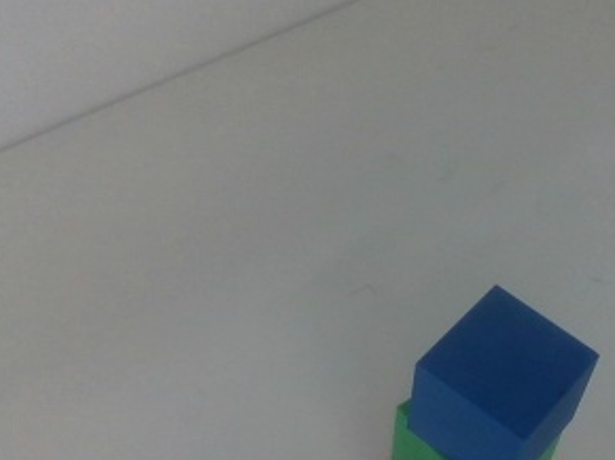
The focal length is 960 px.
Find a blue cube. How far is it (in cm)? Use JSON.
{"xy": [501, 374], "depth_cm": 35.5}
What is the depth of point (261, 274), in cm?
58.8
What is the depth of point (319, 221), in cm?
61.5
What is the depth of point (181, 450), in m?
0.511
